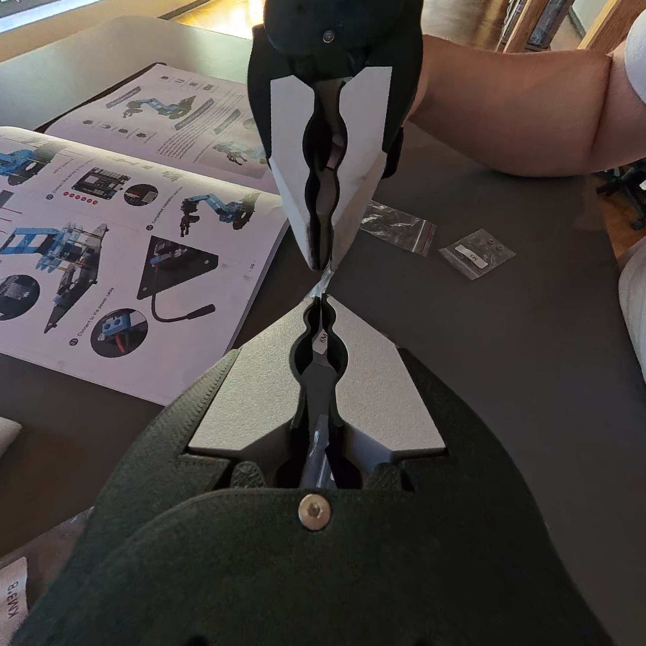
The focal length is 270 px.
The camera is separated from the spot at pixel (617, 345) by 205 millimeters.
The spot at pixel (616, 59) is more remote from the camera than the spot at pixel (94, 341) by 63 millimeters.
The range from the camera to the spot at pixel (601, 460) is 164 millimeters.
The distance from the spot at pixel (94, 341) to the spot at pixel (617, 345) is 373 millimeters.
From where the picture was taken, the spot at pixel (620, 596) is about 133 millimeters away.
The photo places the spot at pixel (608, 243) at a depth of 263 millimeters.
